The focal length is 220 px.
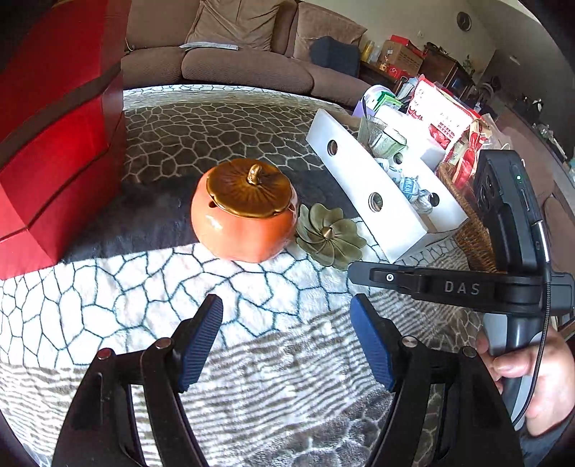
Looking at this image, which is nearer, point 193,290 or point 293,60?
point 193,290

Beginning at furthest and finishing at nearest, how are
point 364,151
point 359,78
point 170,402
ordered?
1. point 359,78
2. point 364,151
3. point 170,402

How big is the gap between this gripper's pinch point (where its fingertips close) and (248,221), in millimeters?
56

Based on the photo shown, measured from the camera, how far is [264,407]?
12.4 centimetres

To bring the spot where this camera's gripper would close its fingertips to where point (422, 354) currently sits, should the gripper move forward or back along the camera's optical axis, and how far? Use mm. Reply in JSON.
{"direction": "back", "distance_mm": 67}

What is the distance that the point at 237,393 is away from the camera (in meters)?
0.126

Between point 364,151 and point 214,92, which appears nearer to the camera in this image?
point 364,151

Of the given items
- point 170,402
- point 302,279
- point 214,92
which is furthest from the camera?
point 214,92

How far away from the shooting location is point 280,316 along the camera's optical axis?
6.74 inches

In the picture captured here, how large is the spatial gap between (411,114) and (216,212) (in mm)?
597

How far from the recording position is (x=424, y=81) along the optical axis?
0.381 metres

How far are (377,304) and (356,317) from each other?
4.62 inches

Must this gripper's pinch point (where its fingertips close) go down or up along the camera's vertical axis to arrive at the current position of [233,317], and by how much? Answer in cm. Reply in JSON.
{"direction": "down", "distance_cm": 2.3}

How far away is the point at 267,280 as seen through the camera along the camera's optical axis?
0.186 metres

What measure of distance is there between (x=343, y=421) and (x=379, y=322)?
0.114m

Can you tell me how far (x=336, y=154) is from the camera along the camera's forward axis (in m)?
0.296

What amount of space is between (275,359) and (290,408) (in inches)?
1.63

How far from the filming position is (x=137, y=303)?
0.138 m

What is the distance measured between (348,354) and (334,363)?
1.6 centimetres

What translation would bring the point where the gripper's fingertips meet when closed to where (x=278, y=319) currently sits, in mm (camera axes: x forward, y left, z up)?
(39, 6, -28)

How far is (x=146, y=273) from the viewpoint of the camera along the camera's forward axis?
154 millimetres

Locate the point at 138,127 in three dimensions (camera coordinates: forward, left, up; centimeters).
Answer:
(25.8, 23.4, 17.9)

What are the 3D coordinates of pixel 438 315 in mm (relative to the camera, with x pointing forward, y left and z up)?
(219, -190, -94)

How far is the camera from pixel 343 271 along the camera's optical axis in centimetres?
21.5

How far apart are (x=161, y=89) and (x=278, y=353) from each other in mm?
553

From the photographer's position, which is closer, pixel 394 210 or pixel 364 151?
pixel 394 210

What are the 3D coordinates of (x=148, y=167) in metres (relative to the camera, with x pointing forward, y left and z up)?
(0.218, 0.166, 0.087)
